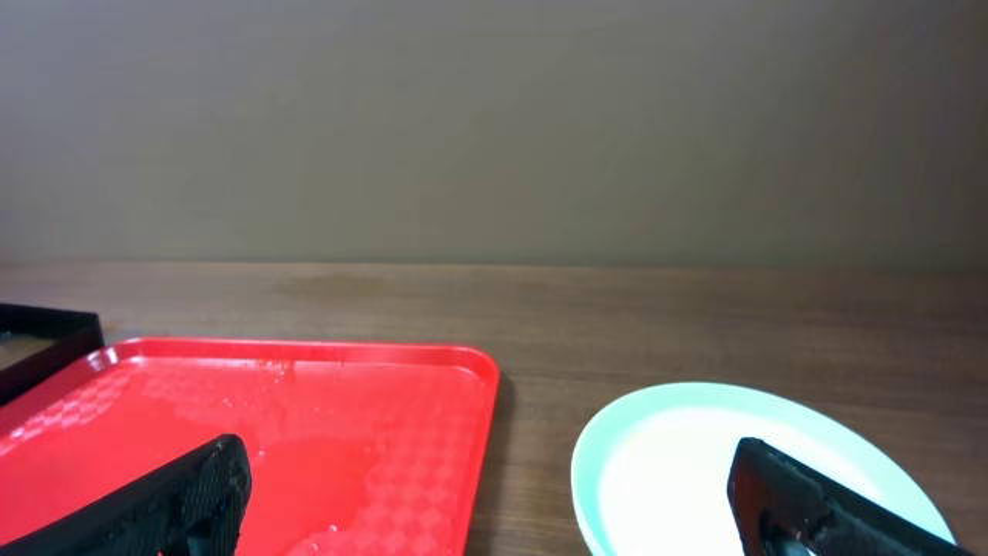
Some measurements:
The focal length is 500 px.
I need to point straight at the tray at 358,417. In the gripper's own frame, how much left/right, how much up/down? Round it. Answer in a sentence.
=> Move 10 centimetres left and 19 centimetres down.
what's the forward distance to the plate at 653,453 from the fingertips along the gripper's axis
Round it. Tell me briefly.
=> About 18 centimetres.
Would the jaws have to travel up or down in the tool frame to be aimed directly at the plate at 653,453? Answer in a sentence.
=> Move the gripper down.
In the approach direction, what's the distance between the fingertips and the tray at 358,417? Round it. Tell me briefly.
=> Something like 24 centimetres.
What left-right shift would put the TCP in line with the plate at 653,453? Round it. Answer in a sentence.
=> It's 11 centimetres right.
